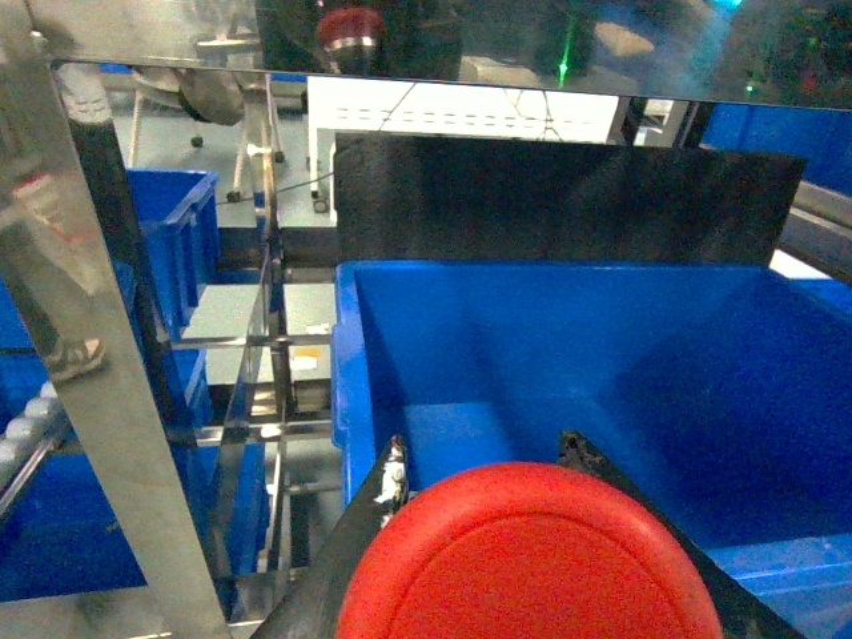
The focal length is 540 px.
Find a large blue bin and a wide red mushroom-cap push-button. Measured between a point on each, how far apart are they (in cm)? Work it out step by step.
Large blue bin: at (450, 340), depth ≈ 55.2 cm
Wide red mushroom-cap push-button: at (530, 551), depth ≈ 5.9 cm
Gap in the image plane ≈ 1.5 cm
Depth gap = 55.2 − 5.9 = 49.3 cm
Straight-line distance = √(gap in the image plane² + depth gap²) = √(1.5² + 49.3²) = 49.3 cm
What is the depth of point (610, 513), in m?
0.069
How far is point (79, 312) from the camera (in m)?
0.198
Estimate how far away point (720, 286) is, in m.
0.580
